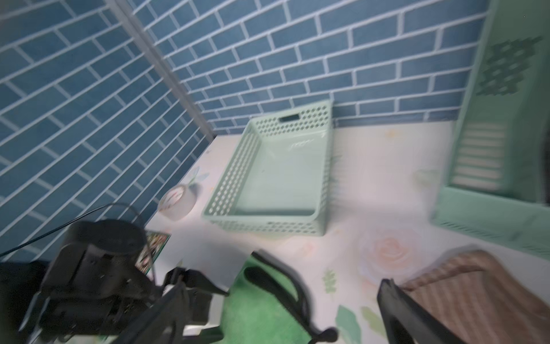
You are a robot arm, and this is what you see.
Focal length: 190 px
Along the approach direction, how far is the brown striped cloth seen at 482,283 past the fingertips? 9.0 cm
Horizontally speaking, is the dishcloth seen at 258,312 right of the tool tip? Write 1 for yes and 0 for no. 0
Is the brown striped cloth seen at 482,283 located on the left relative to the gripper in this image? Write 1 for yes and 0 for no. 0
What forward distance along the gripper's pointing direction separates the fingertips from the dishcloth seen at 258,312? 13.5 cm
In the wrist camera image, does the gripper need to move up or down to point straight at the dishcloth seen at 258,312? Down
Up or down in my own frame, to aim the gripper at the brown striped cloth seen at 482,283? Down
